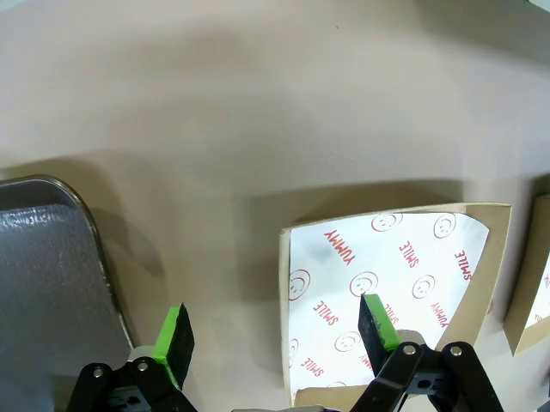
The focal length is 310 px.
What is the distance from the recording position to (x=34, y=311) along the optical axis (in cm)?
15.6

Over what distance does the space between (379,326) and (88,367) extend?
0.11m

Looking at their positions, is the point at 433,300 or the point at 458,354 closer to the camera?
the point at 458,354

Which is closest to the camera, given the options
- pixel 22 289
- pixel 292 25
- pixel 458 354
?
pixel 458 354

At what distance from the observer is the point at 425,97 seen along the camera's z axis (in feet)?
0.48

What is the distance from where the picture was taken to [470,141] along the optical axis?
0.16 metres

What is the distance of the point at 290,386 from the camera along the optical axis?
0.604 ft

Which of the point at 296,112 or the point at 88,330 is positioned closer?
the point at 296,112

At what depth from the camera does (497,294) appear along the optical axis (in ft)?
0.65

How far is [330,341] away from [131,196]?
5.79 inches

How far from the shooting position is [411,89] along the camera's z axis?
14.4cm

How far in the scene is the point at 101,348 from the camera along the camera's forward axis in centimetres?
16.8

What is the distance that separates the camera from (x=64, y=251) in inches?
5.79

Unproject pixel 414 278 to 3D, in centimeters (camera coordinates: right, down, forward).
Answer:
(8.8, 4.3, 17.9)

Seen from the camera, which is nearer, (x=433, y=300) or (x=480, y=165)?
(x=480, y=165)

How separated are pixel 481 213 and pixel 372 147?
0.08 m

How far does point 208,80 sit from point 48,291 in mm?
158

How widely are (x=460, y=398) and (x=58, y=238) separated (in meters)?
0.20

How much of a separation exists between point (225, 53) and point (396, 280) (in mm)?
158

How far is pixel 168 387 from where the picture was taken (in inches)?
3.06

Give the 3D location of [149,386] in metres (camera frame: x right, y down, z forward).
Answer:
(-0.038, 0.053, 0.078)

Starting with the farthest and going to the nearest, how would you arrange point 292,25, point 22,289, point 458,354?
point 22,289 → point 292,25 → point 458,354

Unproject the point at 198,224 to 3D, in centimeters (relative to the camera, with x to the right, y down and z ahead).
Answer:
(-3.8, 0.7, 15.4)
